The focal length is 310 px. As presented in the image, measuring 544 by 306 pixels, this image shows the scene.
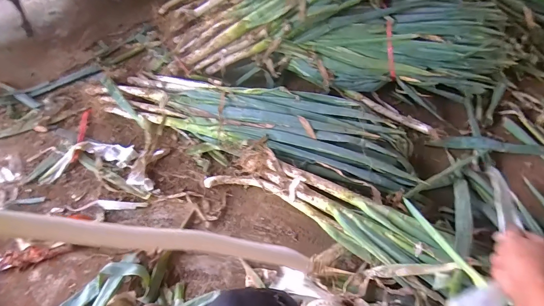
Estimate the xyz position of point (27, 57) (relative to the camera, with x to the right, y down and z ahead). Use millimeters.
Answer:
(-937, -366, 1208)

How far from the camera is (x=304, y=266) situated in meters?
0.331

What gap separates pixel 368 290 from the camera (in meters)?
0.683

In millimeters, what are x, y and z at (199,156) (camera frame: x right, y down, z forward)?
(-206, 11, 891)

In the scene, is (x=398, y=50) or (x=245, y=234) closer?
(x=245, y=234)

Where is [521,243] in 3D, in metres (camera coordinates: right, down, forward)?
(0.311, 0.112, 0.394)

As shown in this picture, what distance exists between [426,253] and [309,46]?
685 millimetres

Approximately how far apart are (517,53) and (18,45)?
1.897 metres

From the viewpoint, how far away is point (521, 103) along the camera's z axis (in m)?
1.003

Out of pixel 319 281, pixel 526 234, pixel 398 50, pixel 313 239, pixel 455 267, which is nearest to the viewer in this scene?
pixel 526 234

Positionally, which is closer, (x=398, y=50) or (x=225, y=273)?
(x=225, y=273)

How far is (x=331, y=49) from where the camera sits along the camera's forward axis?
38.77 inches

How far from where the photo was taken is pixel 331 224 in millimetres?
755

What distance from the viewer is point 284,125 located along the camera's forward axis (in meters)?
0.873

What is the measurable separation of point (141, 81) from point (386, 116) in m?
0.816

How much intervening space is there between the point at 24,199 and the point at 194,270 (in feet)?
1.655

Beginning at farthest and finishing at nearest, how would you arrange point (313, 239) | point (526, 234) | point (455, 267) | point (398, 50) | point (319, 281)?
point (398, 50) → point (313, 239) → point (319, 281) → point (455, 267) → point (526, 234)

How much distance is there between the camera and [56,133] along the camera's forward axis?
0.949 meters

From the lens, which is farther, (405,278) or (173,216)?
(173,216)

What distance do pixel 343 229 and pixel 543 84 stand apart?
0.946m

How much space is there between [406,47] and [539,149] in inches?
18.95

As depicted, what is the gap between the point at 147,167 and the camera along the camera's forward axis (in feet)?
2.856

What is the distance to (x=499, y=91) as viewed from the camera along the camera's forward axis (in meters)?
1.016
